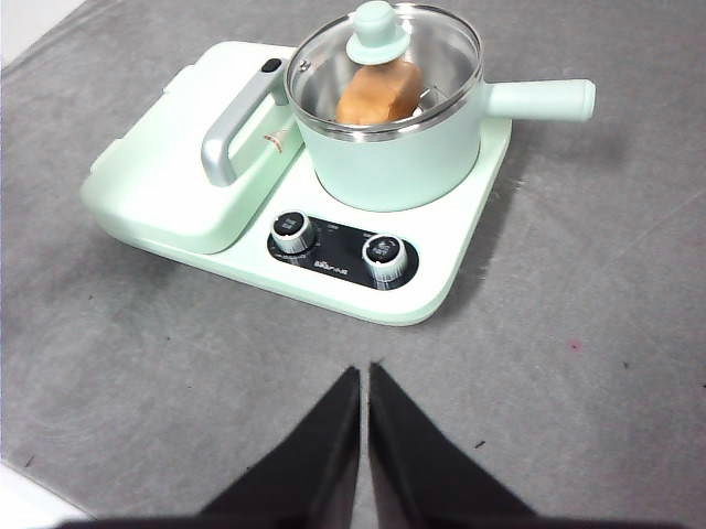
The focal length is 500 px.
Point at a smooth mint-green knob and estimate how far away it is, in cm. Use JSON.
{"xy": [378, 41], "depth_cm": 37.5}
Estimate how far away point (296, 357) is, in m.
0.424
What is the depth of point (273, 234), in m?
0.412
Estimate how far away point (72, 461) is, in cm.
40.5
